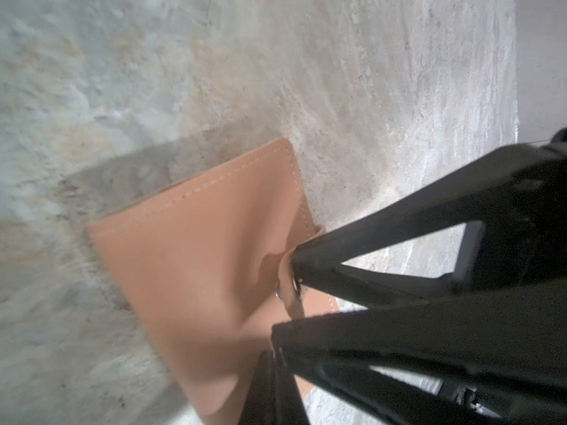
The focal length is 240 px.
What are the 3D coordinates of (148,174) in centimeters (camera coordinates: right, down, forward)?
(-4.4, -1.2, 7.5)

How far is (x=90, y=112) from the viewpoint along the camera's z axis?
2.59 inches

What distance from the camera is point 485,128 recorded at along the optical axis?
0.286 meters

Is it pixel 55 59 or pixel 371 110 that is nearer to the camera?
pixel 55 59

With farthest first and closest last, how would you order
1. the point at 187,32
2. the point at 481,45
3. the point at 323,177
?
the point at 481,45, the point at 323,177, the point at 187,32

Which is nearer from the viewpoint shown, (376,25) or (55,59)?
(55,59)

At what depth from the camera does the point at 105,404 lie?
7.0 cm

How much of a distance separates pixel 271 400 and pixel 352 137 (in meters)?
0.124

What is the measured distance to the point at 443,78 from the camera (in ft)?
0.681

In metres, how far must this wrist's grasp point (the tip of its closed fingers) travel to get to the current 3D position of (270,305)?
0.020

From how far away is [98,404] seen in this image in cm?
6.9

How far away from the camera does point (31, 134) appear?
58 millimetres

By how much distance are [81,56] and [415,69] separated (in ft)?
0.639

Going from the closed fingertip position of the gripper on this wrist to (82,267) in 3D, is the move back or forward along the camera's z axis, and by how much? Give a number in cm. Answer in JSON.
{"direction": "back", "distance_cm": 2.6}

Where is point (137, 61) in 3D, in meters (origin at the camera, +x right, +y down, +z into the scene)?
(-0.045, -0.043, 0.072)

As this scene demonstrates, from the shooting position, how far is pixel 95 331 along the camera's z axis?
6.8 centimetres

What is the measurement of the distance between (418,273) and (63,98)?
23.9cm

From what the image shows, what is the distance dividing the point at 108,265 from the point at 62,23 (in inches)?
2.44

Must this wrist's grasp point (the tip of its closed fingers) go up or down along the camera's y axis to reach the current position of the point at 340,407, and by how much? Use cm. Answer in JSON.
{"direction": "down", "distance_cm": 6.1}

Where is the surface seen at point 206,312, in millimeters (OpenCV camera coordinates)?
(-29, 35, 85)

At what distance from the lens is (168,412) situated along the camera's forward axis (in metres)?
0.083

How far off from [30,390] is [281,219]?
0.092m

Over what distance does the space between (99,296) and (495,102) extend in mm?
409

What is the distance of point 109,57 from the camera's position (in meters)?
0.068

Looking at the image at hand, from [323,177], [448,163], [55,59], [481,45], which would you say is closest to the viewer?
[55,59]

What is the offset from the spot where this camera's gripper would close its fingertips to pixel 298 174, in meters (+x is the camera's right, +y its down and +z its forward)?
(0.012, -0.071, 0.017)

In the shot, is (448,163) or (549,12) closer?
(448,163)
